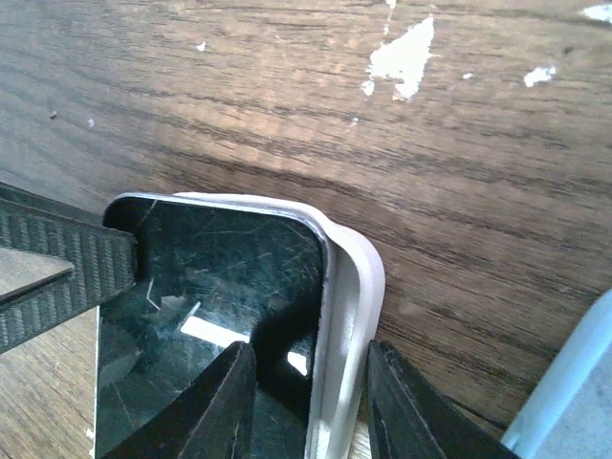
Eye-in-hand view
Query: How far off is pixel <426, 185> from pixel <80, 37>, in millimeters?
Result: Between pixel <80, 37> and pixel <426, 185>, the distance is 148 millimetres.
Query: How far into the scene is pixel <241, 271>, counting from the camera, in millimeters?
Result: From the lens, pixel <241, 271> is about 97 millimetres away.
Query: What's the distance from my viewpoint to pixel <398, 369>, in millimeters?
Result: Seen from the camera, pixel <398, 369> lies at a depth of 74 millimetres.
